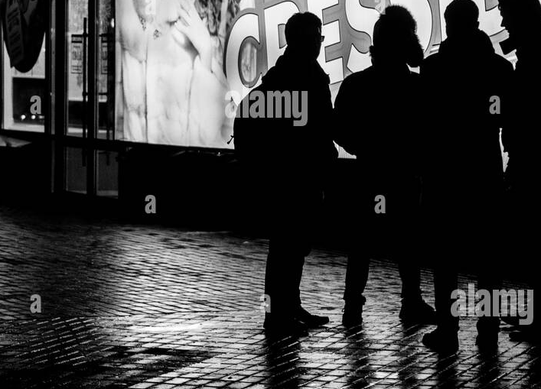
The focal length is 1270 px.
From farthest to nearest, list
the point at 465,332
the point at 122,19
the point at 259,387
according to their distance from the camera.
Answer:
the point at 122,19
the point at 465,332
the point at 259,387

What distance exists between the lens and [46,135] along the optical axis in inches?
626

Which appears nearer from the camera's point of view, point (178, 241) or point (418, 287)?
point (418, 287)

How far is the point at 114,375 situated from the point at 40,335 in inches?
49.7

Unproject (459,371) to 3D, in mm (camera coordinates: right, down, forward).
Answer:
(1010, 944, 6861)

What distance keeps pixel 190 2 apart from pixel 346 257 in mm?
3761

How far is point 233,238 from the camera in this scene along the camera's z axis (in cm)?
1257

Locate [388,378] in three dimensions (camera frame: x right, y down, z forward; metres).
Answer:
(0.62, 0.96, 6.70)

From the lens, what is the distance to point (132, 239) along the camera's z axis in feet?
41.0

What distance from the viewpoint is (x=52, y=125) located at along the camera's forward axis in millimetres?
15797

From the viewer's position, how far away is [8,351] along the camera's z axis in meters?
7.46

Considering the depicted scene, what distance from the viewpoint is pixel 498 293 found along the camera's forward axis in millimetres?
7331

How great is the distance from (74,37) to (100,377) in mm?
9186

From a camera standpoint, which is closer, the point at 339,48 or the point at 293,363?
the point at 293,363

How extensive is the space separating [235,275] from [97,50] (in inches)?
214

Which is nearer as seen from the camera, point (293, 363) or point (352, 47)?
point (293, 363)

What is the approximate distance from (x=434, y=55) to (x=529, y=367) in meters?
1.89

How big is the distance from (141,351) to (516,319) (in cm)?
243

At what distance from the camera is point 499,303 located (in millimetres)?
7443

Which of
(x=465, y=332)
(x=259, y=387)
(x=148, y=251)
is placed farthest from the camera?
(x=148, y=251)

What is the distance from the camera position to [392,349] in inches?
292

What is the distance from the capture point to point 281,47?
41.1 feet

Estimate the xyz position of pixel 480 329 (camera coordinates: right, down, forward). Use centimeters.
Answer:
(121, 78, 739)
